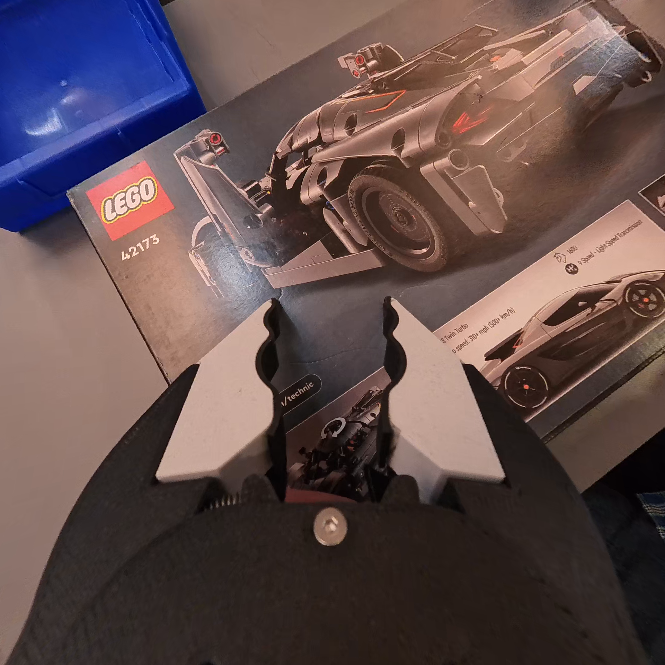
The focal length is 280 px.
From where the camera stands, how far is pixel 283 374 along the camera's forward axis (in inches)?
5.80

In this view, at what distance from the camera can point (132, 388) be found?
0.21 meters

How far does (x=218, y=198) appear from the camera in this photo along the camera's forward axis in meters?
0.17

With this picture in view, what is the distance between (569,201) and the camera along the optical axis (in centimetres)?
15.8

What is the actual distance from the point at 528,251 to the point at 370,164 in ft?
0.34

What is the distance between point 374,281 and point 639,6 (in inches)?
10.03

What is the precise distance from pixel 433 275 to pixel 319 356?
77 mm

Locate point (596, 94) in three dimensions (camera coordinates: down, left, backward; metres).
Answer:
(-0.145, -0.161, -0.171)

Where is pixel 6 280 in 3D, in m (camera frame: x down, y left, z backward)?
(-0.044, 0.273, -0.234)

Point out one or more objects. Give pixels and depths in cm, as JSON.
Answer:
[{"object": "dark lego box", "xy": [378, 201], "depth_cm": 16.2}, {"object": "blue bin", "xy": [72, 100], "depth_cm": 26.6}]

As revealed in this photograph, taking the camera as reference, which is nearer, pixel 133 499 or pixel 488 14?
pixel 133 499

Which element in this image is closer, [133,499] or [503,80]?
[133,499]

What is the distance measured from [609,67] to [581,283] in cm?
14.7

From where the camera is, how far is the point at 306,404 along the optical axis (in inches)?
5.70

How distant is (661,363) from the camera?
0.668ft

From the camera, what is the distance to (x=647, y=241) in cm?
15.1

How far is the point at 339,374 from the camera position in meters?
0.15

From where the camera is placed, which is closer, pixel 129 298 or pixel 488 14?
pixel 129 298
